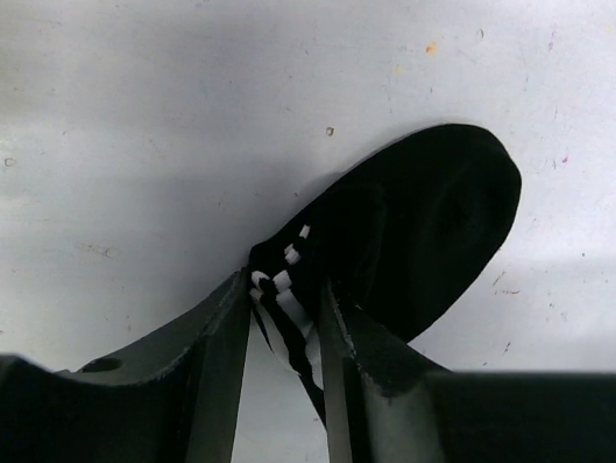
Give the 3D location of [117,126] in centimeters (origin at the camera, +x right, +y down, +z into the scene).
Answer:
(-4.9, -2.7, 11.7)

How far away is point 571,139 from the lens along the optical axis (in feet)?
0.656

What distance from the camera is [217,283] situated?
0.490ft

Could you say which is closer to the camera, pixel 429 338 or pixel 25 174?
pixel 25 174

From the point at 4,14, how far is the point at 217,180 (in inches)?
2.49

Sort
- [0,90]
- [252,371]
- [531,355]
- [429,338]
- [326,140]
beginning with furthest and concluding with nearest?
[531,355]
[429,338]
[252,371]
[326,140]
[0,90]

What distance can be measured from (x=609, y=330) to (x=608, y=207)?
0.344ft

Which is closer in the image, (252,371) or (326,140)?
(326,140)

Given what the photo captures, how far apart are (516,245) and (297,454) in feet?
0.455

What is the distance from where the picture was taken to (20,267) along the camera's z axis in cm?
12.0

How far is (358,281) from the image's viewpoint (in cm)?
15.1

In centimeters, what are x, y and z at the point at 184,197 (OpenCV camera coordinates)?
(-3.6, -1.0, 13.2)

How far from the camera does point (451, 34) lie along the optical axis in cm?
15.1

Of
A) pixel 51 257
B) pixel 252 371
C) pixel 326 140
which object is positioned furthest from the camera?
pixel 252 371

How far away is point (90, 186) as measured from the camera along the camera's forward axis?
11.9cm

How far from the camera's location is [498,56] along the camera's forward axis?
0.536 feet

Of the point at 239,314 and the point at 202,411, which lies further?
the point at 239,314

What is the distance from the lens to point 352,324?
0.324 ft

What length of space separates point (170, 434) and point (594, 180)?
9.05 inches

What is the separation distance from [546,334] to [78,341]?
24.2 cm

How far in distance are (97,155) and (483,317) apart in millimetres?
189

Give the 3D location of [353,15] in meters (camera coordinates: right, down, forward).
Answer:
(0.013, -0.063, 0.133)

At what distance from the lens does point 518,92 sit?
17.5 centimetres
